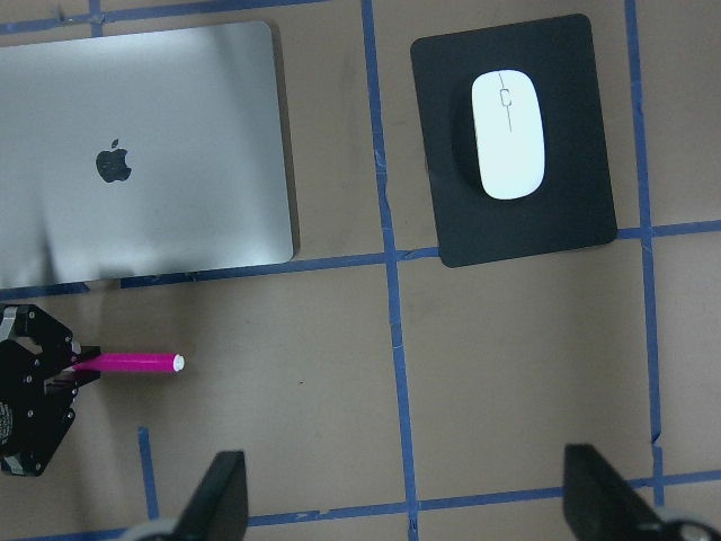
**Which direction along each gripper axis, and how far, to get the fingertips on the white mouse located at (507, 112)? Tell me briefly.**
Estimate: 11.2 cm right, 16.1 cm up and 31.4 cm forward.

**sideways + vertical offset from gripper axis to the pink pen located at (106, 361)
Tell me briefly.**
Move 23.8 cm left and 5.5 cm down.

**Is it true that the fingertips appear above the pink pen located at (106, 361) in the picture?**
No.

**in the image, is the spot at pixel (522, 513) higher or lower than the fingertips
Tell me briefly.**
The spot at pixel (522, 513) is lower in the image.

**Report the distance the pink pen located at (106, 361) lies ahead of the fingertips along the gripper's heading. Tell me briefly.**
29.5 cm in the pointing direction.

